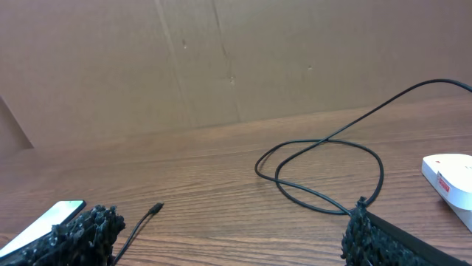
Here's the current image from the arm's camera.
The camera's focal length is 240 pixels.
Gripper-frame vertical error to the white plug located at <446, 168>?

down 8.4 centimeters

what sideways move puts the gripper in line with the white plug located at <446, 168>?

right 24.9 centimeters

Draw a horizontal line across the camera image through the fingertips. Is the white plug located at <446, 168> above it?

yes

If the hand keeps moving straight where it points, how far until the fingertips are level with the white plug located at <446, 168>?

16.6 centimeters

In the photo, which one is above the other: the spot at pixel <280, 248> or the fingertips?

the fingertips

